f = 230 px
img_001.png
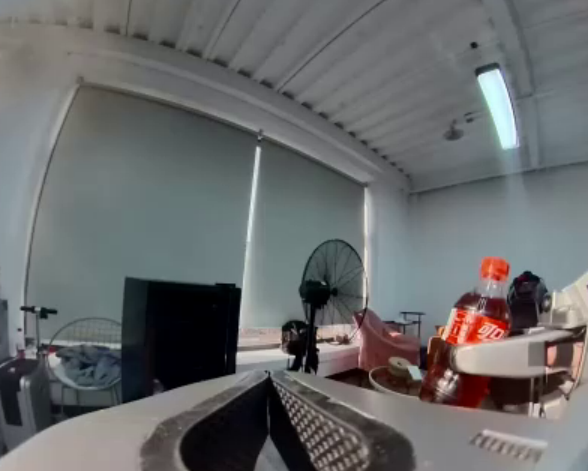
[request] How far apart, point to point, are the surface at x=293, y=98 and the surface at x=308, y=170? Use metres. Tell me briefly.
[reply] About 0.81 m apart.
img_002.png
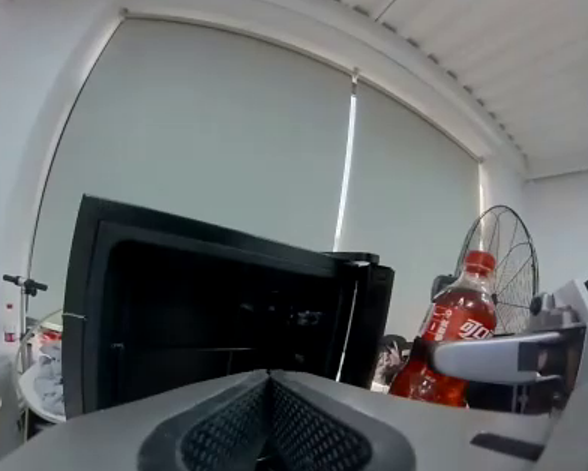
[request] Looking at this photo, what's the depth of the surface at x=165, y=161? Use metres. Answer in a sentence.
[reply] I'd say 1.08 m.
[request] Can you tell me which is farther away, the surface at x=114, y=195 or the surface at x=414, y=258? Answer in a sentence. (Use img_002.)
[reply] The surface at x=414, y=258 is further.
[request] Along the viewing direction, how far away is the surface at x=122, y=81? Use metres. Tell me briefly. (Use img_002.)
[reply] About 1.01 m from the camera.
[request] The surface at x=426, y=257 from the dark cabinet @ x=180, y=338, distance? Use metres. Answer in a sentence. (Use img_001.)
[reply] I get 3.66 m.
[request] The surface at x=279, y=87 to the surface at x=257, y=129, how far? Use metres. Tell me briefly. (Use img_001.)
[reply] Looks like 0.48 m.
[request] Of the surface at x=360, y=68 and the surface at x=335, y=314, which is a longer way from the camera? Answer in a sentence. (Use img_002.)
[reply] The surface at x=360, y=68 is the more distant one.
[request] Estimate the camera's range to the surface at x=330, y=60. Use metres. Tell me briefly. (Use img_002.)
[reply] Roughly 1.50 m.
